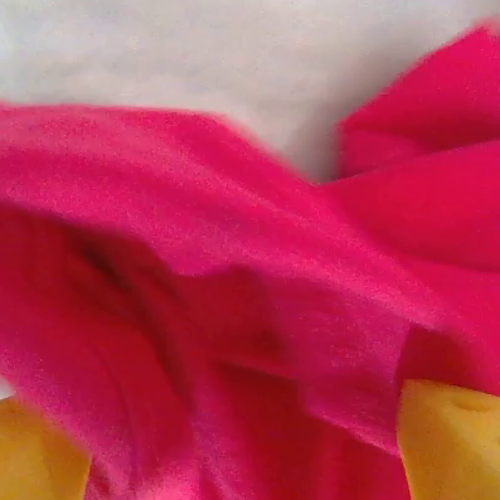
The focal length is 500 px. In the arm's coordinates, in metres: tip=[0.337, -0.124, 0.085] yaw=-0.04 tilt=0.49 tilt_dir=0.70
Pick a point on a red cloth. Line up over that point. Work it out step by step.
Red cloth: at (474, 229)
Going straight down, the gripper lands at: (166, 307)
Error right in the image ≈ 0.065 m
Error up in the image ≈ 0.028 m
Image right, in the arm's axes = (cos(yaw), sin(yaw)) = (cos(-0.04), sin(-0.04)) = (0.999, -0.040)
Image up, in the arm's axes = (-sin(yaw), cos(yaw)) = (0.040, 0.999)
Move = error right · image right + error up · image up = 0.065 · (0.999, -0.040) + 0.028 · (0.040, 0.999) = (0.066, 0.025) m
Target = tip + move = (0.337, -0.124) + (0.066, 0.025) = (0.403, -0.099) m
Length of the move = √(0.066² + 0.025²) = 0.071 m
Lined up before the move (within 0.02 m)? 0.071 ≥ 0.02, so no
